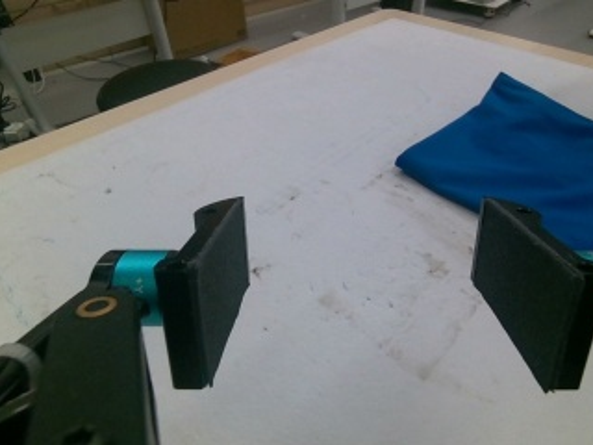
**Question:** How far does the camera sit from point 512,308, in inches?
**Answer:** Depth: 3.4 inches.

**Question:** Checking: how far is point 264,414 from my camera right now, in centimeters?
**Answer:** About 19.8 centimeters.

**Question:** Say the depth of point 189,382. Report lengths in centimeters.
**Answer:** I'd say 8.0 centimeters.

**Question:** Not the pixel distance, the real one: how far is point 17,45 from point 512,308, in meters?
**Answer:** It comes to 1.800 meters.

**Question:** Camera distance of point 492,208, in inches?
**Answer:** That's 3.8 inches.

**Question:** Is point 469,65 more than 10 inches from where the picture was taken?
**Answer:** yes

